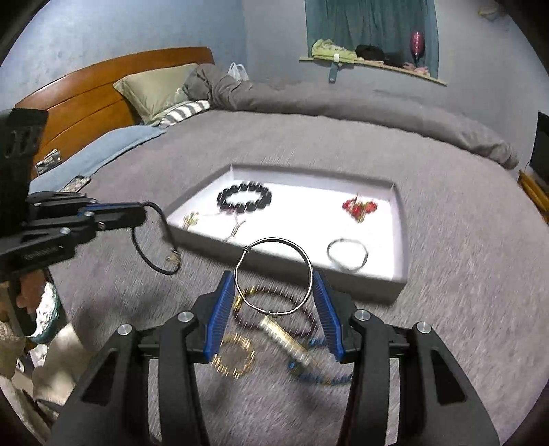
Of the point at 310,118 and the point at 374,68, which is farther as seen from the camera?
the point at 374,68

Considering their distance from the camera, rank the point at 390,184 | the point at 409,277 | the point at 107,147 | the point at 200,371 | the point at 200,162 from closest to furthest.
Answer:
the point at 200,371 → the point at 409,277 → the point at 390,184 → the point at 200,162 → the point at 107,147

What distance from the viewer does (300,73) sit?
6.105 feet

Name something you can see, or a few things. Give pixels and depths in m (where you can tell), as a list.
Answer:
- large plain silver wire hoop (272, 276)
- black round-bead bracelet (244, 200)
- red beaded ornament (359, 207): 0.276 m
- white floor (378, 243): 0.228 m
- gold chain bracelet (235, 356)
- small metal clasp (174, 258)

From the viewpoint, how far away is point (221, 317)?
88 millimetres

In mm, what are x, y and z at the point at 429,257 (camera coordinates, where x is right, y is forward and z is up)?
(187, 198, -39)

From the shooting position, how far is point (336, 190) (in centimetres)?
32.3

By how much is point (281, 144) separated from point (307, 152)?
0.305 ft

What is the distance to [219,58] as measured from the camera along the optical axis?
1.561 meters

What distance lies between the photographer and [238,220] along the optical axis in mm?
286

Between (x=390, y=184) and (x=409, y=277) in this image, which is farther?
(x=390, y=184)

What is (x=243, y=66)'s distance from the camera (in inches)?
69.68

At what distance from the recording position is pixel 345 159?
434 millimetres

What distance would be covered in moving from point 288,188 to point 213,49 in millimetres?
2044

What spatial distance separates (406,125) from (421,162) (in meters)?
0.329

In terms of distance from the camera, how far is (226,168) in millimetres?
371

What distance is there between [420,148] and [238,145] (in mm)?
550

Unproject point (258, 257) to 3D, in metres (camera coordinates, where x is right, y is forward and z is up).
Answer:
(-0.013, 0.196, -0.030)
